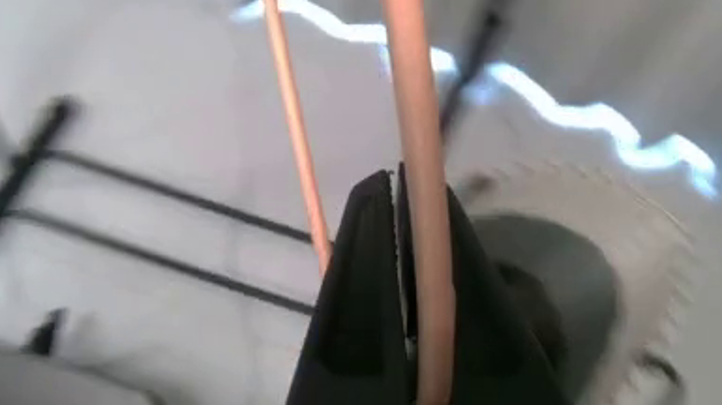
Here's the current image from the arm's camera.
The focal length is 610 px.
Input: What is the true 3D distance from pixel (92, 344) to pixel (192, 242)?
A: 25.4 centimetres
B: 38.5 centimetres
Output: A
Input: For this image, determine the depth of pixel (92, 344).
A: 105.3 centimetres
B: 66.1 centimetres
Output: A
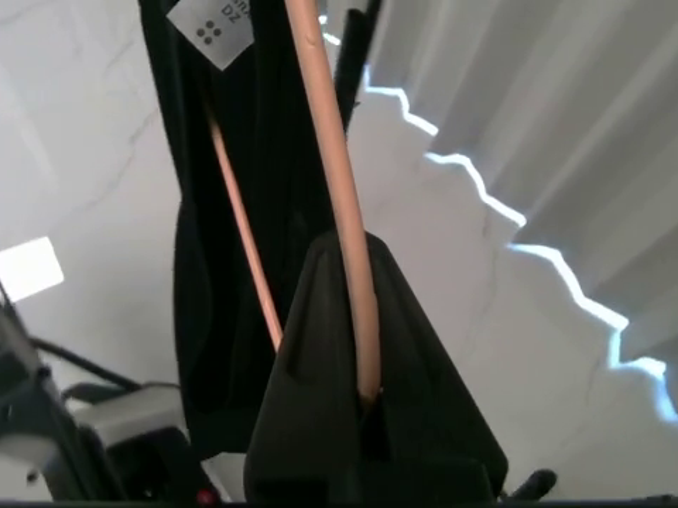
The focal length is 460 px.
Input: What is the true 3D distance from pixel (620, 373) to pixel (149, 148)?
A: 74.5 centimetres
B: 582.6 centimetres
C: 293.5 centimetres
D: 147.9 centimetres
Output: D
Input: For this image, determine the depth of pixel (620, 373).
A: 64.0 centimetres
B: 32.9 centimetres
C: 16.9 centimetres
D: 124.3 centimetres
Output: D
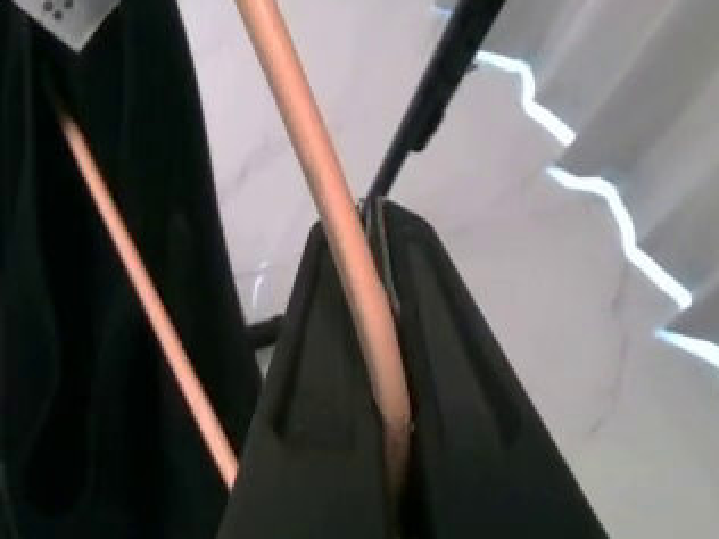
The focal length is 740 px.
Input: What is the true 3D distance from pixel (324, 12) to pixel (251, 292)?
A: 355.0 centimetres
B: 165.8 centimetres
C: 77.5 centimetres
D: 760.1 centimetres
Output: C
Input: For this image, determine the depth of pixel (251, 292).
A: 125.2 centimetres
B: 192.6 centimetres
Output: A
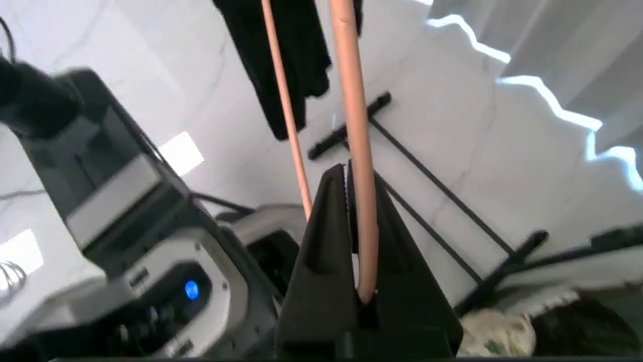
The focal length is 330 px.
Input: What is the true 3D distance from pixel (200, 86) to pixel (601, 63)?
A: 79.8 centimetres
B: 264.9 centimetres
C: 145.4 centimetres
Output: C
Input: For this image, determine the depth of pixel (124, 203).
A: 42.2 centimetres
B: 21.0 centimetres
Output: A
